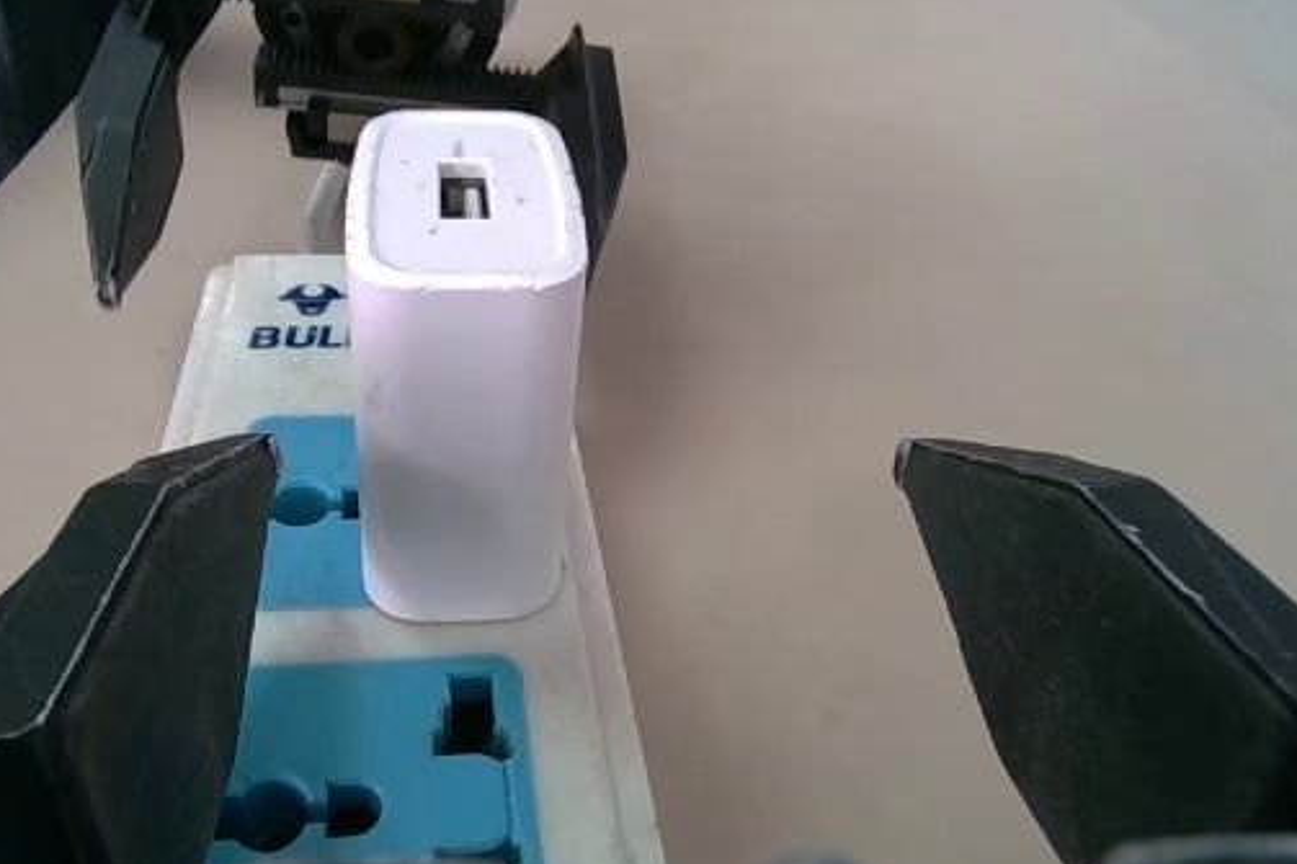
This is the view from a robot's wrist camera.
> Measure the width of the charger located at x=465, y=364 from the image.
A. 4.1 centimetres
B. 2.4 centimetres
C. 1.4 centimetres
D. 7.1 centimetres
B.
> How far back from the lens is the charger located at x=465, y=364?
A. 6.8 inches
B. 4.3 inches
B.
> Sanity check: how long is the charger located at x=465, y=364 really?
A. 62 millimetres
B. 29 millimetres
A.
